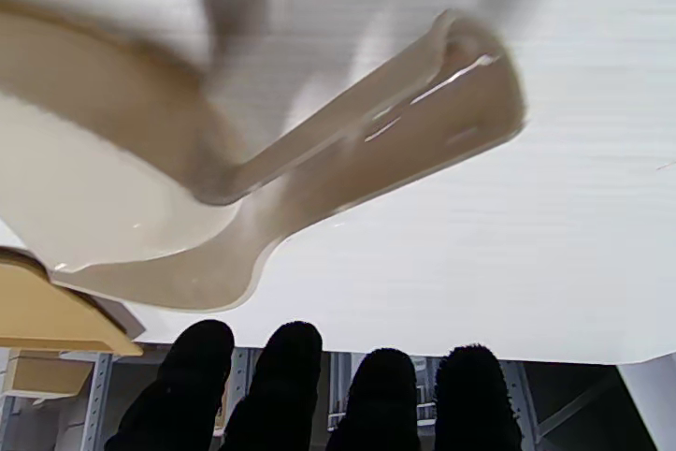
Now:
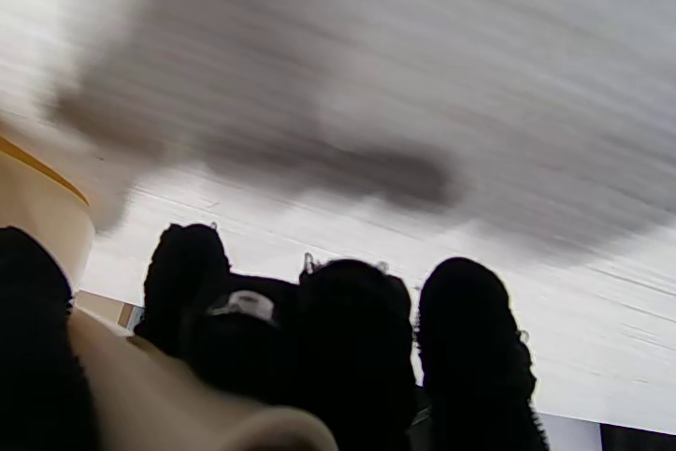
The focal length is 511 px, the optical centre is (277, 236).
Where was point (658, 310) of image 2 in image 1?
out of view
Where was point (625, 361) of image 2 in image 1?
out of view
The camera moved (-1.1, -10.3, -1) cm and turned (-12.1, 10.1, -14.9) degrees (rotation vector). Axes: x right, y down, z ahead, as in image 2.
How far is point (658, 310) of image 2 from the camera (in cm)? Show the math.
In image 1: out of view, so can't triangulate
Estimated depth ≈ 14.1 cm
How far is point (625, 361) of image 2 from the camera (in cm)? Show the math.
In image 1: out of view, so can't triangulate
Estimated depth ≈ 21.3 cm
